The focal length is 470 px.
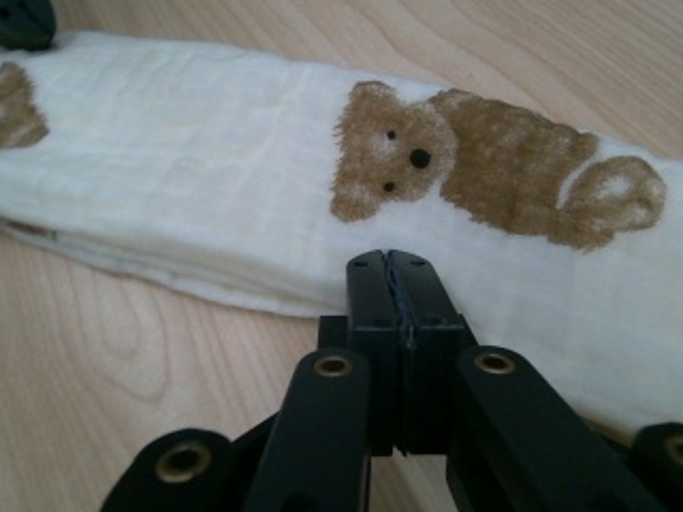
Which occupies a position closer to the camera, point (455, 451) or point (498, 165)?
point (455, 451)

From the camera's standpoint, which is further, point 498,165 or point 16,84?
point 16,84

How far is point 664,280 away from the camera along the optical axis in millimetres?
89

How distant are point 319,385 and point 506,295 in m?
0.046

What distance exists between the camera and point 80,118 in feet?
0.448

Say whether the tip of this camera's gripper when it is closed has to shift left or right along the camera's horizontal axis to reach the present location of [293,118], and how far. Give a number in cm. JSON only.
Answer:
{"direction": "left", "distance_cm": 2.3}

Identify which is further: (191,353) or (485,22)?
(485,22)

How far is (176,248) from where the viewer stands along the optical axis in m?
0.121

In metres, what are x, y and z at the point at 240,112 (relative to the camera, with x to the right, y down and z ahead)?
(-0.029, -0.042, 0.135)

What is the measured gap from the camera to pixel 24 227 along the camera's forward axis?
13.3cm

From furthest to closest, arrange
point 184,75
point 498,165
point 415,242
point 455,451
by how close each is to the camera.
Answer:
point 184,75
point 498,165
point 415,242
point 455,451

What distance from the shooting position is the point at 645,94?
0.439ft

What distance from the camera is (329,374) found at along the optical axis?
6.7cm

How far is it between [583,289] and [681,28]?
0.364 ft

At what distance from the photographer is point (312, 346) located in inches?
4.37

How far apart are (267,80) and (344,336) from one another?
9.0 centimetres

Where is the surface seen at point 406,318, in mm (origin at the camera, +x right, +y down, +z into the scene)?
(11, 11, 78)

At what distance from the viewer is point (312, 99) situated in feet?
0.442

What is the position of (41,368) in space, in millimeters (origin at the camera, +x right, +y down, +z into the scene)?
(-75, 28, 116)

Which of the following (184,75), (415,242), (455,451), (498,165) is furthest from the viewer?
(184,75)

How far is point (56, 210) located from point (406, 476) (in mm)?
112

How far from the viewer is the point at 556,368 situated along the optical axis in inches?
3.41

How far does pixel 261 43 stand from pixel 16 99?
0.077 m

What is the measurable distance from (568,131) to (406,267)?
0.068 metres

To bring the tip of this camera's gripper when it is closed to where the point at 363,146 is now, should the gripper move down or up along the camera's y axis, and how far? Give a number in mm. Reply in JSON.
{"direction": "up", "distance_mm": 37}

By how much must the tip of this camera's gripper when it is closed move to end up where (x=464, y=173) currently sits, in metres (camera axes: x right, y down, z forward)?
(0.023, -0.028, 0.009)

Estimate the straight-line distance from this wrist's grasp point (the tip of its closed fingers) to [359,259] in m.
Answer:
0.019
